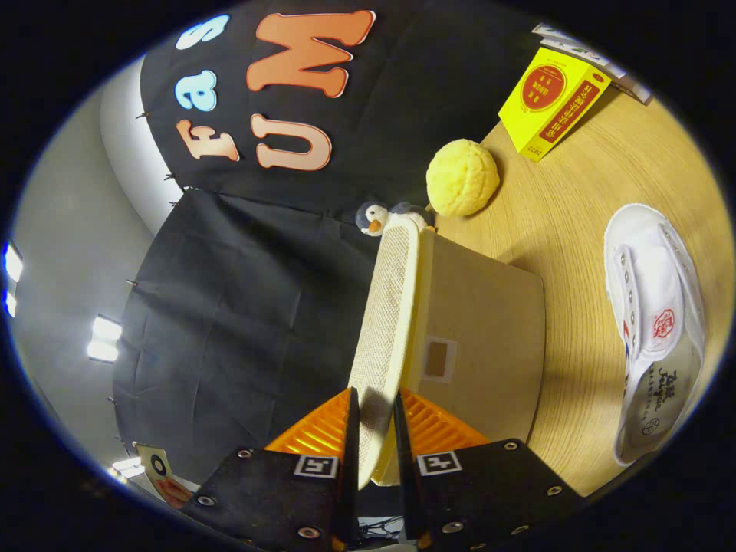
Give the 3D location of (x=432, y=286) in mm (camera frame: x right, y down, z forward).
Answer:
(46, 8, 176)

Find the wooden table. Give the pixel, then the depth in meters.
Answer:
(562,230), 0.238 meters

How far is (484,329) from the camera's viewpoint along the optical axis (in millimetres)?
188

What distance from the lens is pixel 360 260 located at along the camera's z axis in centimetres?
117.7

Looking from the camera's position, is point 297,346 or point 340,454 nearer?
point 340,454

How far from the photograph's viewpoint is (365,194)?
3.209 feet

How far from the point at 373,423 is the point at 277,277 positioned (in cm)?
101.5

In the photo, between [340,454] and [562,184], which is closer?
[340,454]

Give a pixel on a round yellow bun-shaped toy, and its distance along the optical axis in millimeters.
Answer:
(461, 178), 371 millimeters

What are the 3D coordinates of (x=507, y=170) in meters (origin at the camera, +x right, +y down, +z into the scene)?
(0.257, -0.227, 0.376)

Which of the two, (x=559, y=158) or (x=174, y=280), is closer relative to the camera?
(x=559, y=158)

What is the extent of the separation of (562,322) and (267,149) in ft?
3.293

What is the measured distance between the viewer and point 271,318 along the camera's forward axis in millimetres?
982

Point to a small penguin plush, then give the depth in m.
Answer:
[375,218], 0.644 m

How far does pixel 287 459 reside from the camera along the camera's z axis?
0.058 m

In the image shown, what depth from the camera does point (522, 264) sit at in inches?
11.96

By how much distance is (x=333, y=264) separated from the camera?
1139 mm

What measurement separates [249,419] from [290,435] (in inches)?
40.53

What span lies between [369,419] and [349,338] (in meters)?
0.947

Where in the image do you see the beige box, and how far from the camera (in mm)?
(482,337), 184 mm

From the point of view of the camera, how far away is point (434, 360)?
0.157 meters

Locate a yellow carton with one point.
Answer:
[550,99]
